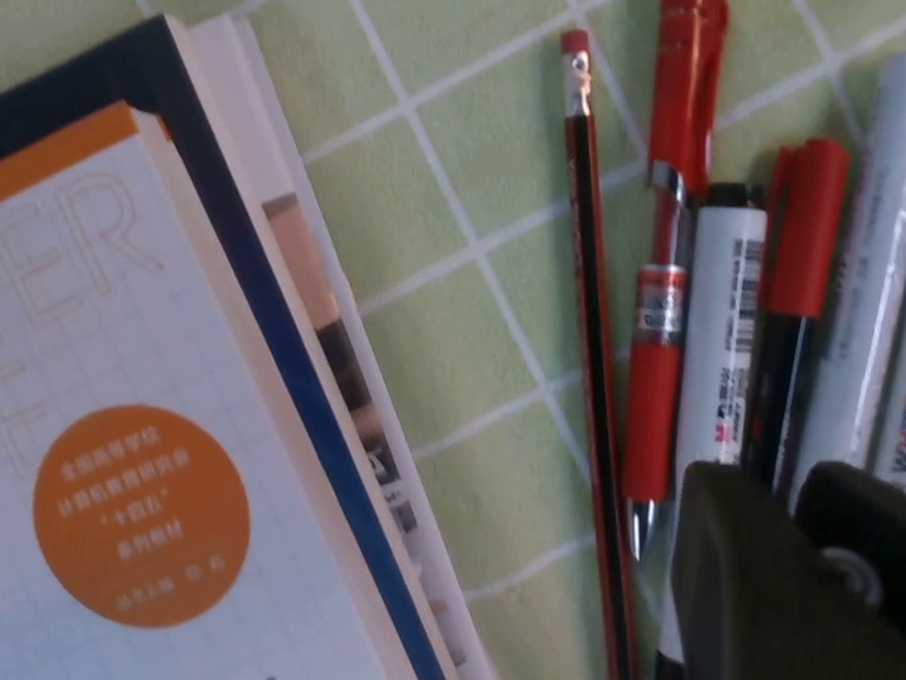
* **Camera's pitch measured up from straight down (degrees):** 6°
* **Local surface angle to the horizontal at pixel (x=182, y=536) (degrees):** 1°
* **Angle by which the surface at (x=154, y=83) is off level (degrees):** 2°
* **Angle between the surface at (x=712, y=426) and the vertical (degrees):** 78°
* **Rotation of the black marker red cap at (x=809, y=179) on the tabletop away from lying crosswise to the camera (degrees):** 83°
